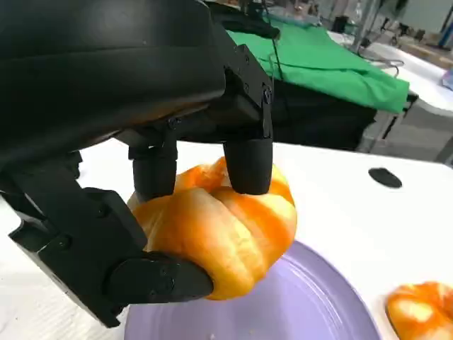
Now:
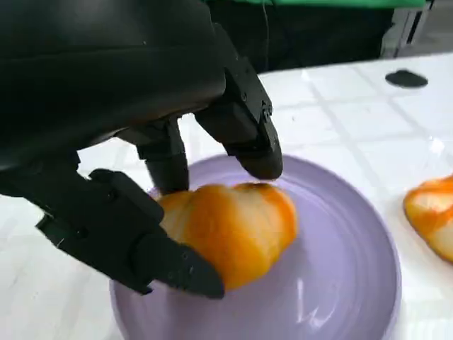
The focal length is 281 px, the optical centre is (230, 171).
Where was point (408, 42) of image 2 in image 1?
[383, 138]
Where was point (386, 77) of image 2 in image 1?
[369, 172]
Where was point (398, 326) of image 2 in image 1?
out of view
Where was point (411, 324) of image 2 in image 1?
out of view
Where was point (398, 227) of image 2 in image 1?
[381, 325]
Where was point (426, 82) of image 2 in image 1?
[401, 185]
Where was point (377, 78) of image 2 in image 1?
[361, 171]
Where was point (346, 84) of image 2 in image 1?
[336, 170]
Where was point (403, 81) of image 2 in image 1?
[383, 179]
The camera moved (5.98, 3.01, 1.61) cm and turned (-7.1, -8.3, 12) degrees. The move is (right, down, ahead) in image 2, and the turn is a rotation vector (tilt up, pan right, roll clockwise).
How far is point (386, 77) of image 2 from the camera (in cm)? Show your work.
Match in image 1: (369, 172)
Lens distortion: small
Without the rotation = (369, 172) rotated by (7.1, 8.3, -12) degrees = (419, 99)
Parallax in x = 419 − 386 = 33 px
Pixels from centre = 419 − 230 = 189 px
Depth = (focal length × move right − pixels from centre × move ahead) / parallax = (281 × 5.98 − 189 × 1.61) / 33 = (1680.38 − 304.29) / 33 = 1376.09 / 33 = 41.7 cm
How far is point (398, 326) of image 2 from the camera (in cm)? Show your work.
Match in image 1: out of view, so can't triangulate
Depth by eye ≈ 17.3 cm
